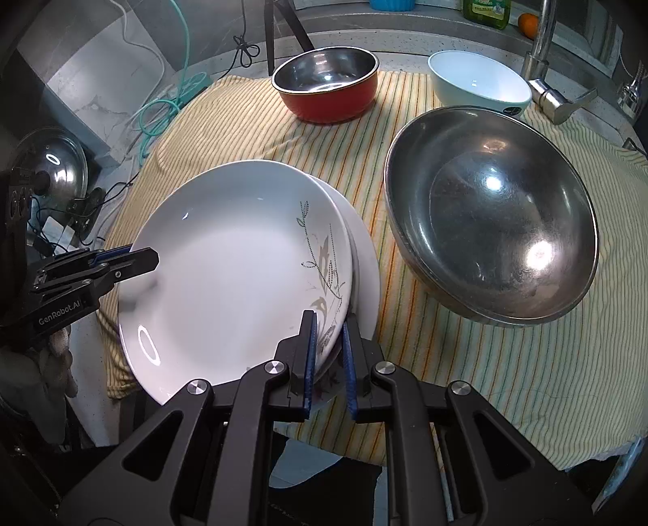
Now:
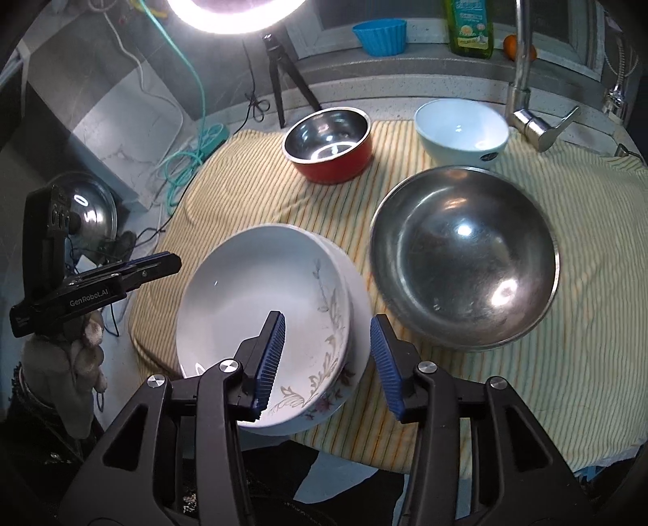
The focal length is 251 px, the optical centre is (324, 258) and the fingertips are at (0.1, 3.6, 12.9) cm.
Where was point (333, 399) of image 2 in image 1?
[327, 384]
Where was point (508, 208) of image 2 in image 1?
[539, 165]
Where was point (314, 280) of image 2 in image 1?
[299, 227]
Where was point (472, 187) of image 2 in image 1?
[500, 134]
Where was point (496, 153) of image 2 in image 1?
[519, 109]
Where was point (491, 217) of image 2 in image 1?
[520, 172]
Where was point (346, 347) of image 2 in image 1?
[348, 316]
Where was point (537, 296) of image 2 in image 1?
[572, 267]
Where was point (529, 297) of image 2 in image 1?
[562, 267]
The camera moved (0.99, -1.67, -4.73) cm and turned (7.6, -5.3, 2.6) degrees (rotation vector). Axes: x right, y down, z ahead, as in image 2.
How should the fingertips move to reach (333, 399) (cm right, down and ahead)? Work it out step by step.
Match in image 1: (327, 384)
Lens distortion: too large to triangulate
Depth: about 17.1 cm
Right of the camera: about 0.7 cm
Down from the camera: about 10.9 cm
Offset = (right, down, depth) - fingertips = (0.7, 10.9, 17.1) - (0.1, 3.6, 12.9) = (0.6, 7.3, 4.2) cm
Is that point where the fingertips would close? no
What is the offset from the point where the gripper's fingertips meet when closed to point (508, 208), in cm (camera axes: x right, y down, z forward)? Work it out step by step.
Match in image 1: (539, 165)
Lens distortion: too large to triangulate
Depth: about 15.8 cm
Right of the camera: about 14.7 cm
Down from the camera: about -4.0 cm
Offset = (right, down, depth) - fingertips = (14.7, -4.0, 15.8) - (0.1, 3.6, 12.9) = (14.6, -7.6, 2.9) cm
Is that point where the fingertips would close? no
